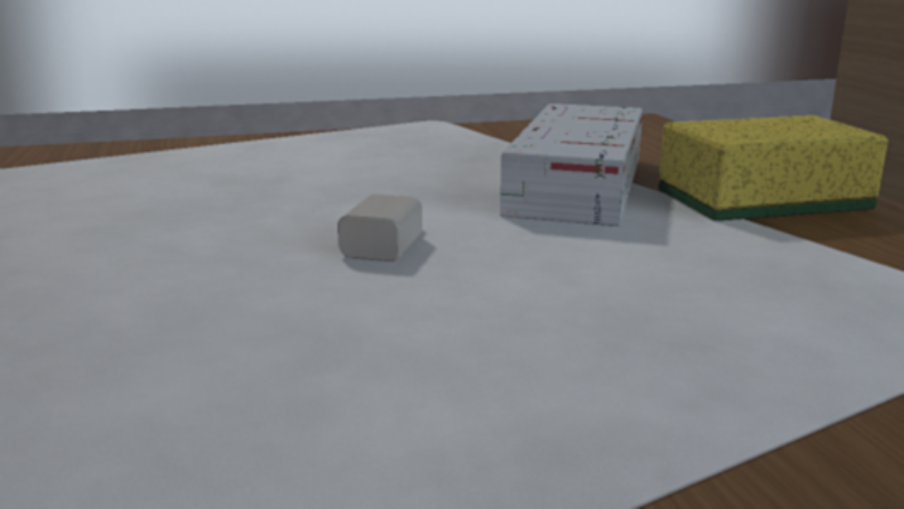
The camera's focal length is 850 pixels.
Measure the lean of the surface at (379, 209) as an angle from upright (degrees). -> ~90 degrees
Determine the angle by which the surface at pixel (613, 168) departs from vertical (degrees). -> ~1 degree
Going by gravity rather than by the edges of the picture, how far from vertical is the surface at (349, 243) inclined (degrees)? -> ~0 degrees
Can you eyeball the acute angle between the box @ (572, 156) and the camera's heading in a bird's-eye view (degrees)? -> ~15 degrees
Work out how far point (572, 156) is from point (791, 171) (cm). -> ~12 cm
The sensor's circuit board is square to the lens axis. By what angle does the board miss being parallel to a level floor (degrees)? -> ~70 degrees
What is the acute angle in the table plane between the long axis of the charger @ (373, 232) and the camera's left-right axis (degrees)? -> ~76 degrees
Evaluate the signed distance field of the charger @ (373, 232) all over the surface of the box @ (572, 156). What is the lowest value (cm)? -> ~5 cm
